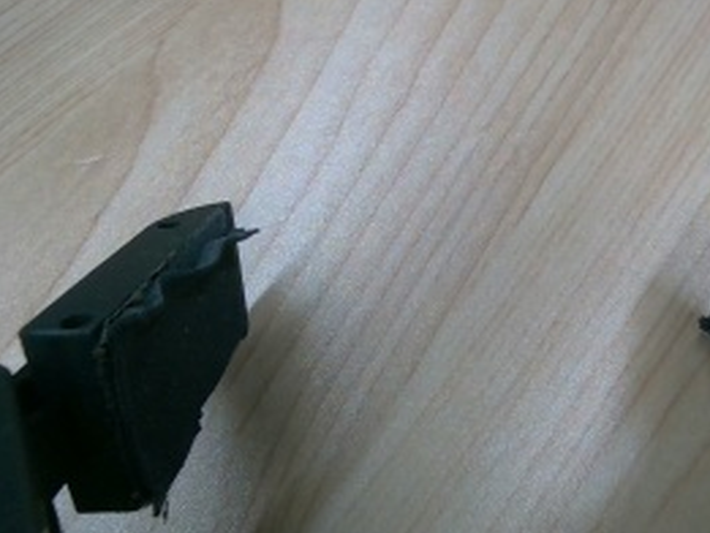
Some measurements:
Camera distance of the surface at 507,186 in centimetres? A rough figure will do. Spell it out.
Eleven centimetres.

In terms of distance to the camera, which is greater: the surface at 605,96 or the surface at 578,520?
The surface at 605,96.

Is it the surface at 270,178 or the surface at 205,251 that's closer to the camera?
The surface at 205,251.

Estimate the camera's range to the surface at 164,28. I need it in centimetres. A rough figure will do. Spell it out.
Thirteen centimetres.

